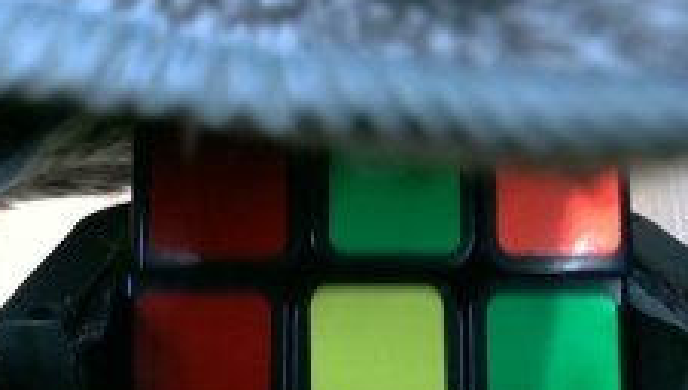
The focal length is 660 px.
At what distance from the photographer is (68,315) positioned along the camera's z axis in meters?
0.072

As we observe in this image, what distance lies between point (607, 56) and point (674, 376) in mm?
37

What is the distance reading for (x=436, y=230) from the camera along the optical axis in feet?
0.269

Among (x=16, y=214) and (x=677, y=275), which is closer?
(x=677, y=275)

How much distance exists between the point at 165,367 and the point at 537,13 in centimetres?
5.9

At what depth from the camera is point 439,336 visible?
3.12 inches

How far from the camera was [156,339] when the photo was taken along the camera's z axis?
7.9 cm

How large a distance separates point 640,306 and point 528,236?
0.051 feet

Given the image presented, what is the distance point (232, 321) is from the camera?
0.079 m

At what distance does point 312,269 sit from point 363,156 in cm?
1.5

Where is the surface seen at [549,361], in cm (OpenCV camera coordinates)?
(2.5, 2.0, 7.9)

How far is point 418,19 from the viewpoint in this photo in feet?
0.257

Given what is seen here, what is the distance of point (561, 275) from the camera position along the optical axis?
81 mm

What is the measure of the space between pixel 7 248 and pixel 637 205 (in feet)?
0.672

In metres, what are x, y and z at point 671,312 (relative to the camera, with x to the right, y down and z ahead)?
(0.038, 0.014, 0.077)

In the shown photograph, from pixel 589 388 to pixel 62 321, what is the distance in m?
0.061

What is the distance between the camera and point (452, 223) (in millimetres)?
82

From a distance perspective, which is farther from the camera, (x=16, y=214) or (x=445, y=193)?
(x=16, y=214)

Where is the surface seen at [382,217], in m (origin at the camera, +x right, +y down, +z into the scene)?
(0.005, 0.003, 0.082)

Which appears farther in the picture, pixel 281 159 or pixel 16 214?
pixel 16 214

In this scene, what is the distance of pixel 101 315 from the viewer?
7.7 cm
